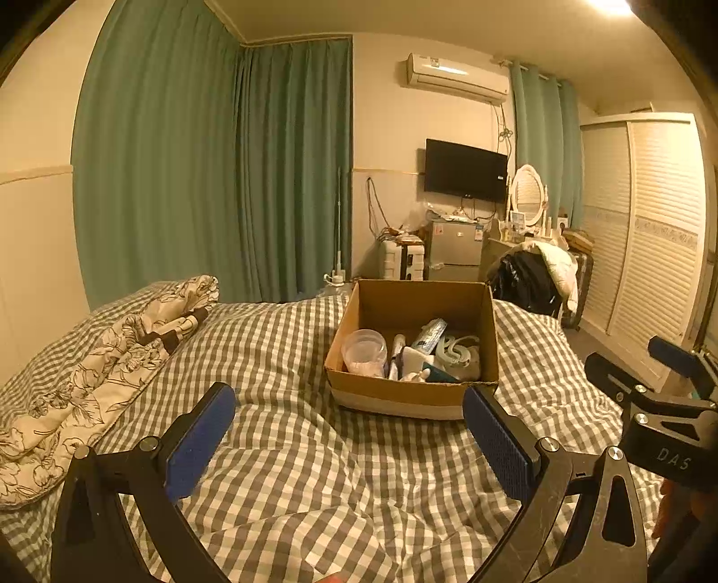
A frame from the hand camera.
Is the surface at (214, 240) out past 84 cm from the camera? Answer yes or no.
yes
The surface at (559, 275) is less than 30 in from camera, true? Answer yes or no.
no
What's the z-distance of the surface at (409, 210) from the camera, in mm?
approx. 2063 mm
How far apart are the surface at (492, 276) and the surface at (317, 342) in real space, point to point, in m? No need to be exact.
approx. 1.15 m
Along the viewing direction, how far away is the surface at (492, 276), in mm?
approx. 1278 mm
